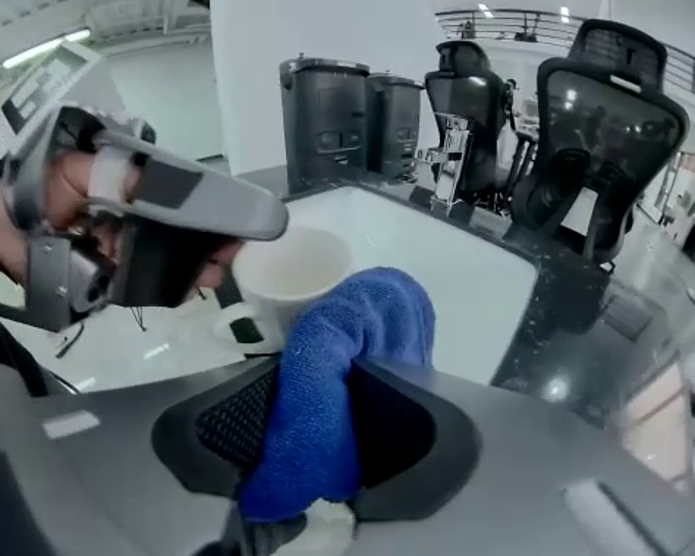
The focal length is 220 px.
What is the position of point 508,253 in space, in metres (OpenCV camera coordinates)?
(0.266, -0.034, 0.328)

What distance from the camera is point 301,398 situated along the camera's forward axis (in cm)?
8.8

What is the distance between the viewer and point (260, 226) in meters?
0.107

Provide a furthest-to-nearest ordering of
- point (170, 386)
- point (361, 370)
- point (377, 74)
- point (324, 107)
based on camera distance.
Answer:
point (377, 74)
point (324, 107)
point (361, 370)
point (170, 386)

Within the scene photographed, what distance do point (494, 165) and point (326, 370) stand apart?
1.341 m

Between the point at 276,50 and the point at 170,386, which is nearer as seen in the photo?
the point at 170,386

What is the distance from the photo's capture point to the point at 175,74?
189.4 cm

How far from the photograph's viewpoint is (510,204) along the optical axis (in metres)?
0.777

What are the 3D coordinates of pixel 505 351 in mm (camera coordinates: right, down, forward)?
(152, 73, 192)

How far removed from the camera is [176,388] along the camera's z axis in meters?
0.063

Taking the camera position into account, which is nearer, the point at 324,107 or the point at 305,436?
the point at 305,436

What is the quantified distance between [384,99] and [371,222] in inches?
62.21

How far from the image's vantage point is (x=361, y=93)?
1.125 metres

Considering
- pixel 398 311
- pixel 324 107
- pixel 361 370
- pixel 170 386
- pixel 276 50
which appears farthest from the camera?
pixel 324 107

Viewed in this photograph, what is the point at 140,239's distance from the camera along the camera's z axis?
0.095 metres

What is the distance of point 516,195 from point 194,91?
4.279 meters

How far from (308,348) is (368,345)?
0.099ft

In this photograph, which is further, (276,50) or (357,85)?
(357,85)

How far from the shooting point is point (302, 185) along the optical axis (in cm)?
49.0

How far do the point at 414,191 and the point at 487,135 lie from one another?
0.836m

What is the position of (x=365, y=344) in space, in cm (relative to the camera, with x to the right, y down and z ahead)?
(0.9, 3.3, 10.9)

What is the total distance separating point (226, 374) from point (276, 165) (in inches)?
43.71

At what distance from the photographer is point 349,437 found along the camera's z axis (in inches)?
3.49
